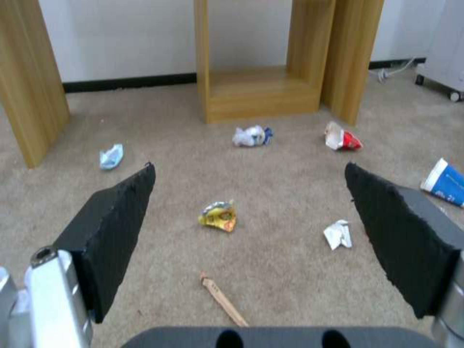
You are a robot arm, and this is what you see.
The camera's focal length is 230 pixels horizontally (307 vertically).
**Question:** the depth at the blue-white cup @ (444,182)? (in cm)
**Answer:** Somewhere near 71.2 cm.

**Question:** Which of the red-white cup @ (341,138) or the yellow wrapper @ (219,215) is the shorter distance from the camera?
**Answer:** Should be the yellow wrapper.

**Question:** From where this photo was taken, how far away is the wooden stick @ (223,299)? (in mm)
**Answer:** Roughly 484 mm from the viewpoint.

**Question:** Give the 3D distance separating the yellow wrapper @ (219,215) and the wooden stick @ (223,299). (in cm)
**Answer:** Estimated: 18.3 cm.

